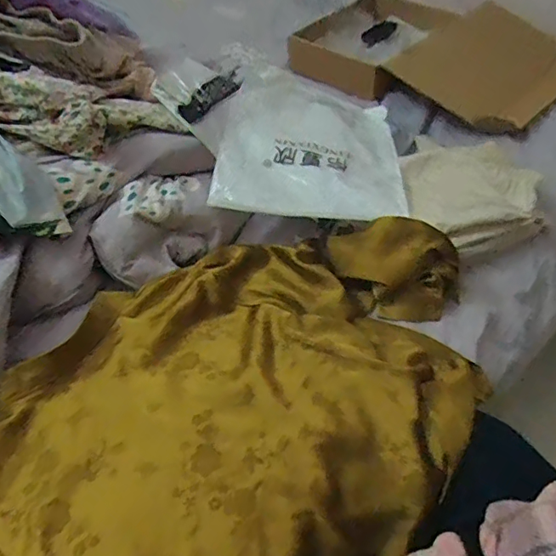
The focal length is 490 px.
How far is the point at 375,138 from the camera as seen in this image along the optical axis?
0.885m

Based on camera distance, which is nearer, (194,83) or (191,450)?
(191,450)

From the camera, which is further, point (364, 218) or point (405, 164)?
point (405, 164)

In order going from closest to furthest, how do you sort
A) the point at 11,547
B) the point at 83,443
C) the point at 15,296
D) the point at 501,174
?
the point at 11,547 < the point at 83,443 < the point at 15,296 < the point at 501,174

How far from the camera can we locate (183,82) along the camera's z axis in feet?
2.592

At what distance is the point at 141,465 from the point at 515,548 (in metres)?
0.364

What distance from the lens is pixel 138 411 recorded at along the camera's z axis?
0.564 metres

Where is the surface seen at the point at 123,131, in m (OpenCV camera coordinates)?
(-0.223, -0.212, 0.709)

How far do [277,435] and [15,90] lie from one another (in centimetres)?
56.1

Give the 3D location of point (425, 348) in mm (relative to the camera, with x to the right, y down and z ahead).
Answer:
(188, 89, 625)

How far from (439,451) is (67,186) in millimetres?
567

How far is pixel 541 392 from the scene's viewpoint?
1445 mm

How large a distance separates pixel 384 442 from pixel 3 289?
49.2 centimetres

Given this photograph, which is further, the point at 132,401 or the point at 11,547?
the point at 132,401

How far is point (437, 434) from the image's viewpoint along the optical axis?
56.1 cm

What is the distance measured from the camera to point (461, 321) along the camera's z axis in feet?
2.236

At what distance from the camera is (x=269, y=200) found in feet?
2.402

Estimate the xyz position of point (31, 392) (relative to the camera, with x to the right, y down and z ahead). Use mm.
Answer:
(-292, 135, 581)

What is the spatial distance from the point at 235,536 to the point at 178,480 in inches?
3.18

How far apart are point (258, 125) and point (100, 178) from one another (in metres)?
0.287

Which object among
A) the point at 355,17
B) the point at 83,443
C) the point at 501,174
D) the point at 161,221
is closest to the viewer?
the point at 83,443

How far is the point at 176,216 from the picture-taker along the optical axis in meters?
0.698

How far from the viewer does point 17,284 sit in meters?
0.623
